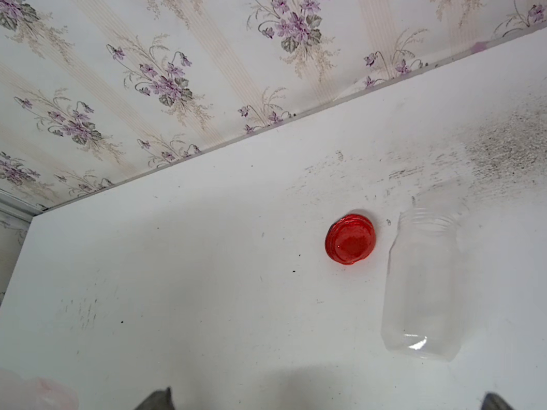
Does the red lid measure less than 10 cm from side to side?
yes
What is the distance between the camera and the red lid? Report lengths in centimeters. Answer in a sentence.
In this image, the depth of the red lid is roughly 44.0 cm.
